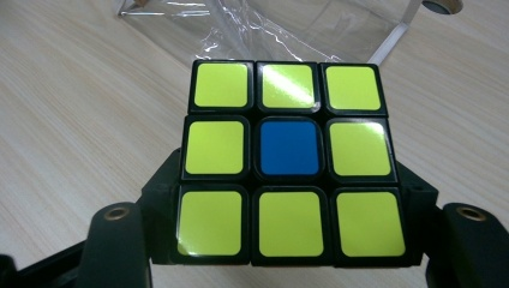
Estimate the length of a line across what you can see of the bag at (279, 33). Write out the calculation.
True size ≈ 26.9 cm
Edge pixels: (143, 33), (403, 33)
Size in pixels = 403 - 143 = 260 px
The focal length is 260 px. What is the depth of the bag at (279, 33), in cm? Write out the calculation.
Distance from the camera = focal length * true size / size in pixels = 260 * 26.9 / 260 = 26.9 cm
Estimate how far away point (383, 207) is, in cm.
6.2
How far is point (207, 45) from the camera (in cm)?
25.8
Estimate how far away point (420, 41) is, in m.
0.271
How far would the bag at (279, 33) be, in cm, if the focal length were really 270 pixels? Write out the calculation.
Distance from the camera = focal length * true size / size in pixels = 270 * 26.9 / 260 = 27.9 cm
